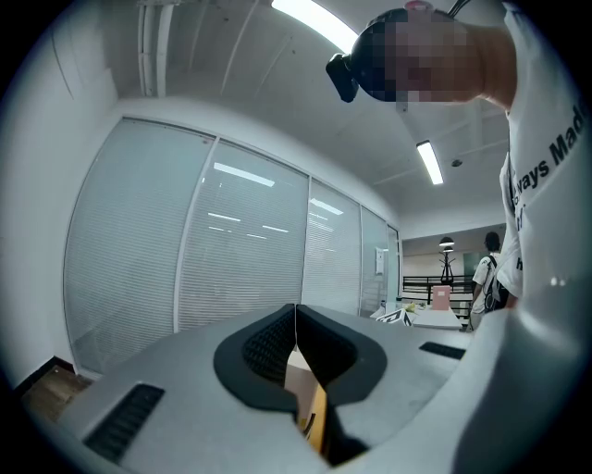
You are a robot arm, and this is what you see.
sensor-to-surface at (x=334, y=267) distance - 1.70 meters
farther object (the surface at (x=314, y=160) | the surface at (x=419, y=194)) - The surface at (x=419, y=194)
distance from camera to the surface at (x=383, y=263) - 2.54 meters
